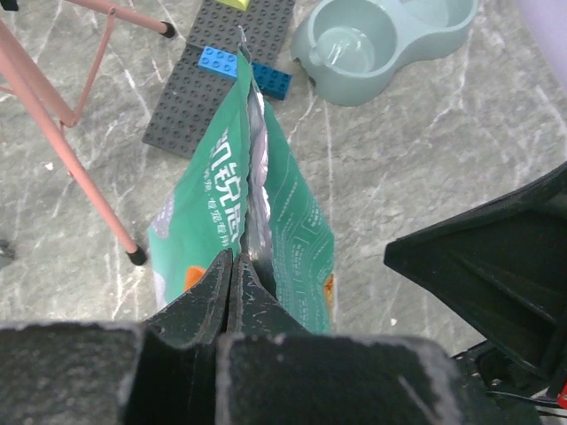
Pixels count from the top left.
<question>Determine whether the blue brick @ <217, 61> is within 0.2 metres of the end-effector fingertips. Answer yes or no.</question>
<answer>No.</answer>
